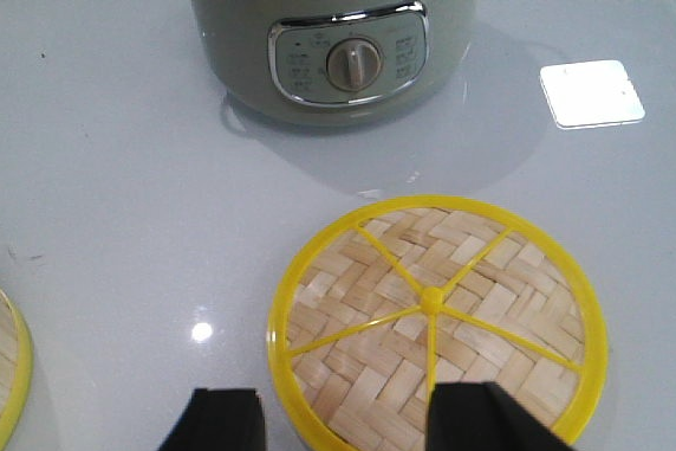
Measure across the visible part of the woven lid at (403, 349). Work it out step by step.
Real size ≈ 21.9 cm
Edges: (281, 399), (584, 277)
Apparent size = √((584 - 281)² + (399 - 277)²) = 327 px
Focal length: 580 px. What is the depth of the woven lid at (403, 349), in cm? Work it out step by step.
Depth = focal length × real size / apparent size = 580 × 21.9 / 327 = 38.8 cm
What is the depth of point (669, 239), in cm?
43.5
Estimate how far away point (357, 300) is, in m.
0.387
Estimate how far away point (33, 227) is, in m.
0.485
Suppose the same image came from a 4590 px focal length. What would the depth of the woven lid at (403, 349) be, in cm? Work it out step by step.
Depth = focal length × real size / apparent size = 4590 × 21.9 / 327 = 307.4 cm
